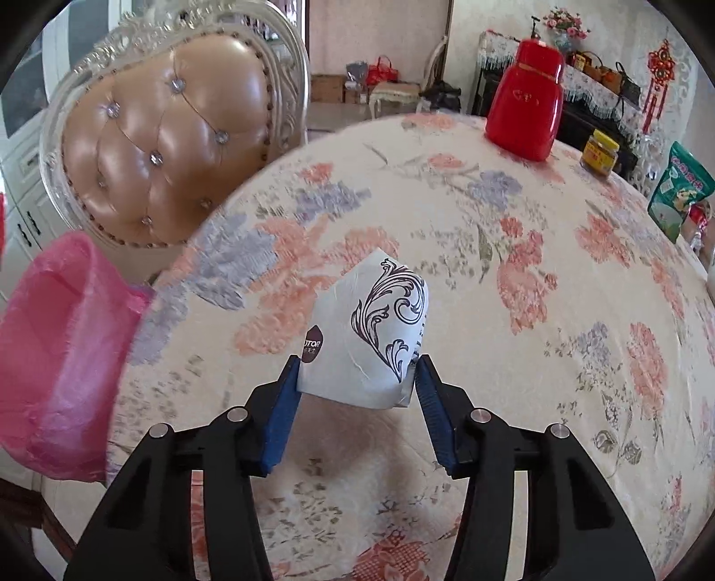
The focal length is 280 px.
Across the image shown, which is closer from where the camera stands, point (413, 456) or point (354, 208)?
point (413, 456)

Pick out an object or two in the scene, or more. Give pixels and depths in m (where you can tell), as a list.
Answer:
- white paper wrapper (371,340): 0.092 m
- red flask (527,107): 0.319 m
- small jar (601,154)
- green bag (679,192)
- table (514,250): 0.226 m

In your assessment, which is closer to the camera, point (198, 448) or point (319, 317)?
point (198, 448)

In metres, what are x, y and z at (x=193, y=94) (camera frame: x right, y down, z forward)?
(-0.255, -0.307, 0.280)

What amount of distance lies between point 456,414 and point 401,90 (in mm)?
2764

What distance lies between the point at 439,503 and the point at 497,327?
12.1cm

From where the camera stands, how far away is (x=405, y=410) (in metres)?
0.14

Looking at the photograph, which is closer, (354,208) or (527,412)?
(527,412)

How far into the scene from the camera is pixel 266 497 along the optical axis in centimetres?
10.6

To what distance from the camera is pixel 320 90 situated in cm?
295.9

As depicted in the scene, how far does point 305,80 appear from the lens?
330 mm

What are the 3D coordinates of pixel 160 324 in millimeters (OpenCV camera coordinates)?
(-144, 21, 161)

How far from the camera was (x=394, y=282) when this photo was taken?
99 millimetres

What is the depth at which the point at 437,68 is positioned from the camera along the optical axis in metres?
1.79

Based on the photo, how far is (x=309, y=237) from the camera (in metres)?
0.22

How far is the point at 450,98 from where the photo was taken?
5.444ft

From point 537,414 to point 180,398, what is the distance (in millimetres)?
222

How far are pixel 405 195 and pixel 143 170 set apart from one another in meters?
0.42
